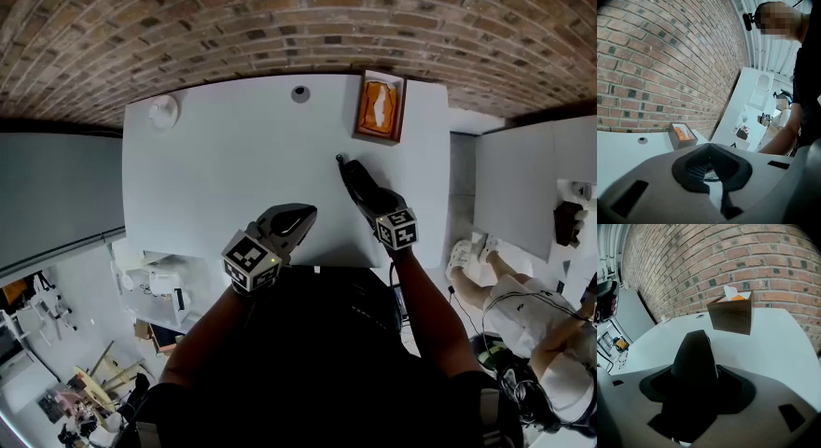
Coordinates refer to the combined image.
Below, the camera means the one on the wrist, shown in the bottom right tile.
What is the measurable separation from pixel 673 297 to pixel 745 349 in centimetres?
66.4

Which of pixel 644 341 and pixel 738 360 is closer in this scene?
pixel 738 360

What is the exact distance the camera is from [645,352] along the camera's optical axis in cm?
26.7

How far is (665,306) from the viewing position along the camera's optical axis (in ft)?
2.041

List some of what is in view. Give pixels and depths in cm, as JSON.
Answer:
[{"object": "tissue box", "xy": [731, 315], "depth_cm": 17.8}]

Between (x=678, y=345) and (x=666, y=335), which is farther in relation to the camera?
(x=666, y=335)

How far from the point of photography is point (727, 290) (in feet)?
0.599

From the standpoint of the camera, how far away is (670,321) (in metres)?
0.603

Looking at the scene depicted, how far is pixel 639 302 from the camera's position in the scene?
2.024 feet

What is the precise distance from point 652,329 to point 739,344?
88.5 cm

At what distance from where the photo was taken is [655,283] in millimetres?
435

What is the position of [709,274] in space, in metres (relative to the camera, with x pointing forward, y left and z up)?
(0.295, -0.019, 0.355)

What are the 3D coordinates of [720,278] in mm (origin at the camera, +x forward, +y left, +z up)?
(297, -77, 316)

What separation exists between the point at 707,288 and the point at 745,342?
0.383m

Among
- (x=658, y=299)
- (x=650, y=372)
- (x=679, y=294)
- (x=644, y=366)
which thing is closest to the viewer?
(x=650, y=372)

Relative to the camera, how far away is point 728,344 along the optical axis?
0.619 ft

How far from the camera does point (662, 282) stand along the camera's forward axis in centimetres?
41.3

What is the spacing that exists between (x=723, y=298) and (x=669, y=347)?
31.3cm
